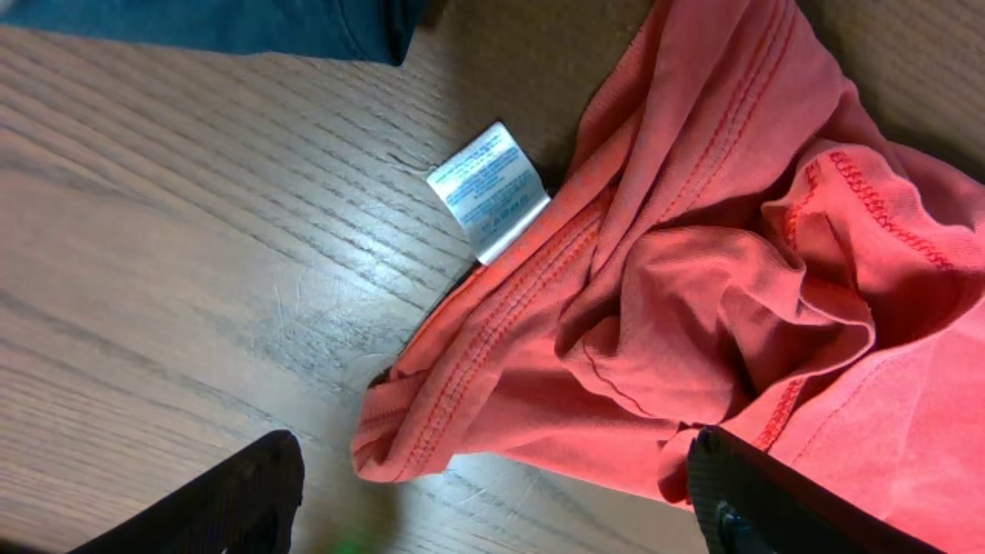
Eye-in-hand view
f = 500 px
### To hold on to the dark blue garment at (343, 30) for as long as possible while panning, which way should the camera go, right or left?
left

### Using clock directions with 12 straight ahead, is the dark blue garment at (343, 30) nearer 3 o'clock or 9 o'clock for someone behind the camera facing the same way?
9 o'clock

